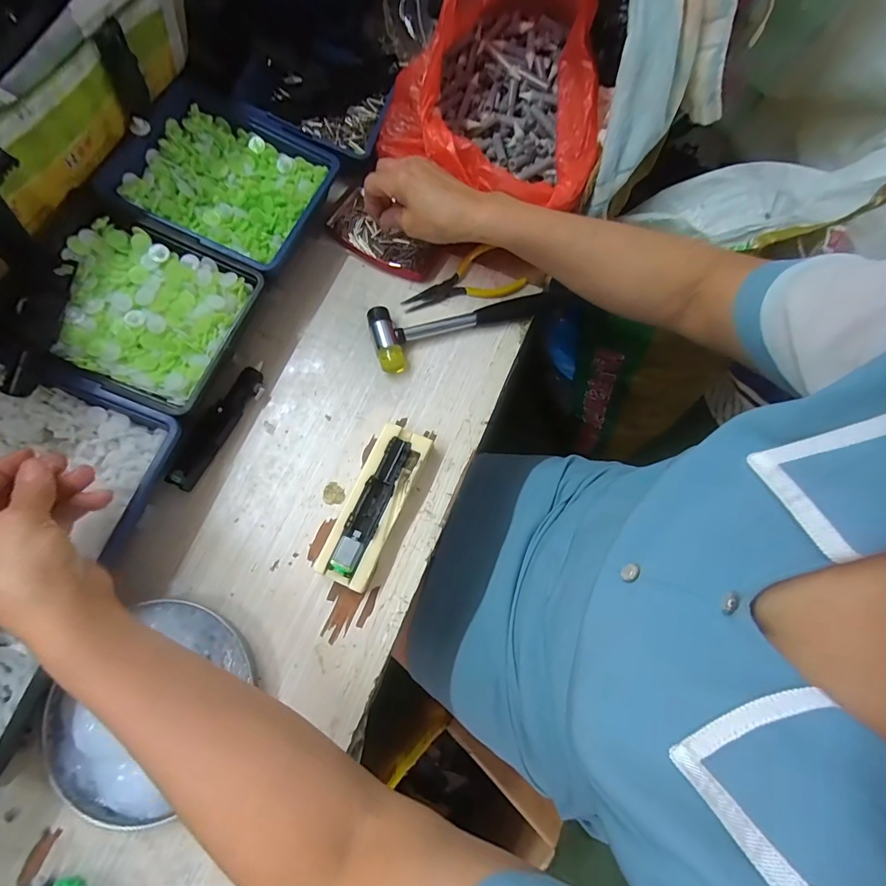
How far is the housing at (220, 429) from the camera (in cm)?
38.2
